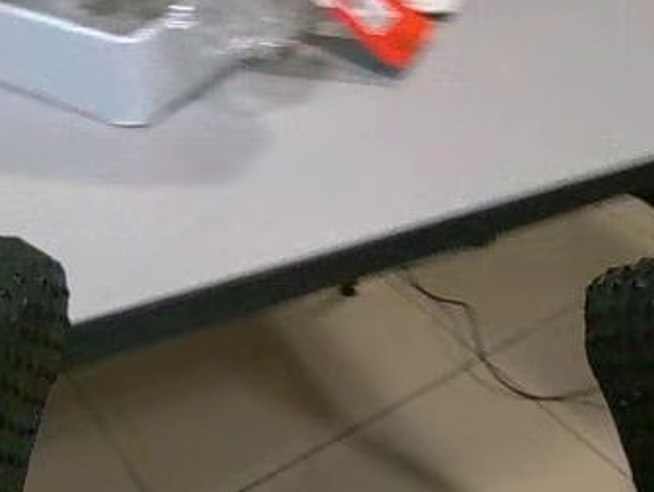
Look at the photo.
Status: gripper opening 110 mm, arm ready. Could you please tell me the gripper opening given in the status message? The status message gives the gripper opening as 110 mm.
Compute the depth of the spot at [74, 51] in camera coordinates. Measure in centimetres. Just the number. 25.8
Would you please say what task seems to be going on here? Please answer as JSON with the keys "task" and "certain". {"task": "unclear; the open gripper is held over the edge of a table, with nothing in its grasp", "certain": false}
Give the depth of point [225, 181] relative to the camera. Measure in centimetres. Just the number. 25.5
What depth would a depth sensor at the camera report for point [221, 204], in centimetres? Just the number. 24.5
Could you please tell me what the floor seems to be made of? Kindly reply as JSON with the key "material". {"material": "tile"}
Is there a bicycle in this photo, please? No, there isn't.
